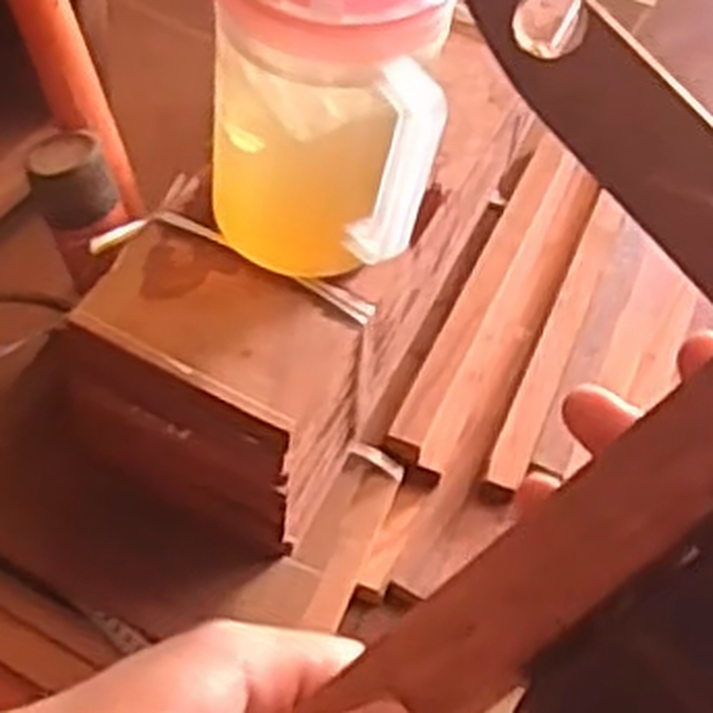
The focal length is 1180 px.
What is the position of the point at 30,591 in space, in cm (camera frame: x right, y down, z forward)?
(-22.2, 15.5, 82.9)

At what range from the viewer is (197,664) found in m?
0.347

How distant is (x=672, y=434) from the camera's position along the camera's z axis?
0.947ft

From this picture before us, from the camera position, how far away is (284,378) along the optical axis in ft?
2.328

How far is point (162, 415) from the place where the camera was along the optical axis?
0.740 m

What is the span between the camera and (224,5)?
619 millimetres

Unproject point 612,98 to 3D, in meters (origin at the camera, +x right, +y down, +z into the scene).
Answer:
(0.061, -0.062, 0.281)

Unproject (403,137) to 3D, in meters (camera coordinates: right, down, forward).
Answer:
(0.025, -0.115, 0.616)

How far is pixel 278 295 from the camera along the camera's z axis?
0.748 metres

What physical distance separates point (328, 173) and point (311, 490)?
21.1 centimetres

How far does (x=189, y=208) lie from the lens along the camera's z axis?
2.593 feet

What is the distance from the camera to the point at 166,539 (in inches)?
31.68

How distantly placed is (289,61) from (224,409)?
214 mm

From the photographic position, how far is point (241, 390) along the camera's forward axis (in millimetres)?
708
